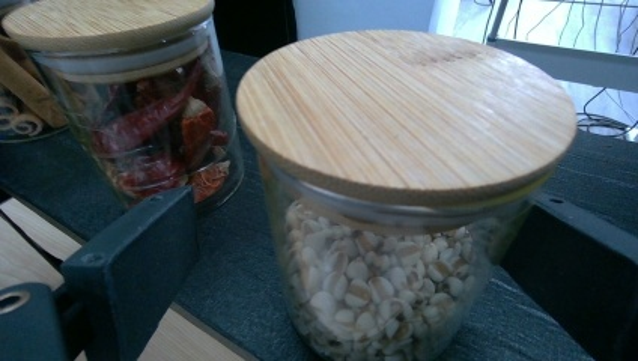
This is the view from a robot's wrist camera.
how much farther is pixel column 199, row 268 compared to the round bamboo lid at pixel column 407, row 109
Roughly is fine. Along the optical axis, pixel column 199, row 268 is offset behind the round bamboo lid at pixel column 407, row 109 by 0.06 metres.
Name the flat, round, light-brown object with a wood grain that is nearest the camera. A wooden jar lid
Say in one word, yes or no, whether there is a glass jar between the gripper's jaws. Yes
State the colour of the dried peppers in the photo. The dried peppers are dark red.
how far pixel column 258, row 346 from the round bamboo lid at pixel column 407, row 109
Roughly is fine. The vector from pixel column 258, row 346 to the round bamboo lid at pixel column 407, row 109 has a length of 0.08 metres.
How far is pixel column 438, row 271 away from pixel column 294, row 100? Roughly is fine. Pixel column 438, row 271 and pixel column 294, row 100 are 0.04 metres apart.
